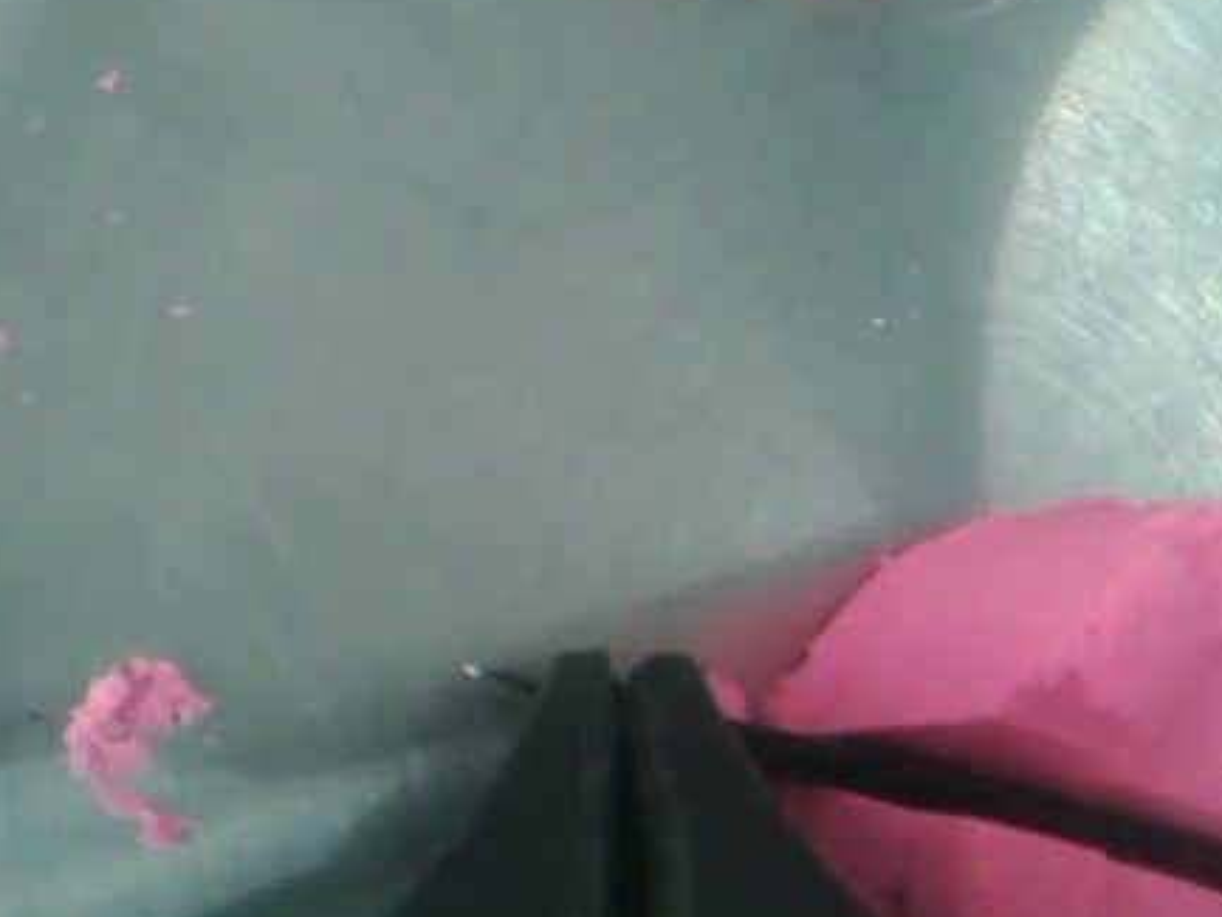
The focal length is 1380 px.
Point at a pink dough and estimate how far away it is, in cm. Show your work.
Position in the image: (131, 706)
Endpoints: (123, 814), (149, 658)
Span in pixels = sqrt((149 - 123)^2 + (814 - 658)^2) = 158 px
Actual span: about 1.2 cm
Depth = focal length * actual span / span in pixels = 1380 * 1.2 / 158 = 10.5 cm
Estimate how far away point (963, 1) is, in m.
0.173
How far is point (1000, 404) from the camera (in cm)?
15.9
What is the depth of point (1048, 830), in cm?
11.2
